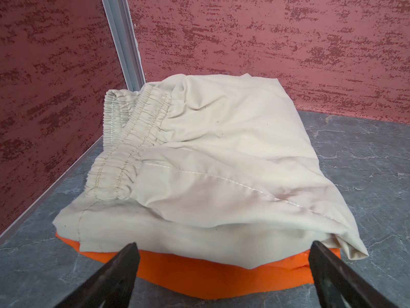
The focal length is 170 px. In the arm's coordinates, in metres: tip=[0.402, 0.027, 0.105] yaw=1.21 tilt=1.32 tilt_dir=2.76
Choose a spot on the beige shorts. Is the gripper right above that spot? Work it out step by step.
Beige shorts: at (219, 149)
Spot straight below the gripper: (215, 294)
Offset right in the picture ≈ 0.000 m
Offset up in the picture ≈ 0.126 m
Picture right, in the arm's axes = (cos(yaw), sin(yaw)) = (cos(1.21), sin(1.21)) = (0.353, 0.936)
Picture up, in the arm's axes = (-sin(yaw), cos(yaw)) = (-0.936, 0.353)
Move = offset right · picture right + offset up · picture up = 0.000 · (0.353, 0.936) + 0.126 · (-0.936, 0.353) = (-0.118, 0.044) m
Goal = tip + move = (0.402, 0.027) + (-0.118, 0.044) = (0.284, 0.071) m
Distance to move = √((-0.118)² + 0.044²) = 0.126 m
Lined up (within 0.02 m)? 0.126 ≥ 0.02, so no
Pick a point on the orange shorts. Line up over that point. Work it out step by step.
Orange shorts: at (219, 274)
Spot straight below the gripper: (215, 294)
Offset right in the picture ≈ 0.002 m
Offset up in the picture ≈ 0.011 m
Picture right, in the arm's axes = (cos(yaw), sin(yaw)) = (cos(1.21), sin(1.21)) = (0.353, 0.936)
Picture up, in the arm's axes = (-sin(yaw), cos(yaw)) = (-0.936, 0.353)
Move = offset right · picture right + offset up · picture up = 0.002 · (0.353, 0.936) + 0.011 · (-0.936, 0.353) = (-0.010, 0.006) m
Goal = tip + move = (0.402, 0.027) + (-0.010, 0.006) = (0.392, 0.033) m
Distance to move = √((-0.010)² + 0.006²) = 0.012 m
Lined up before moving (within 0.02 m)? 0.012 < 0.02, so yes
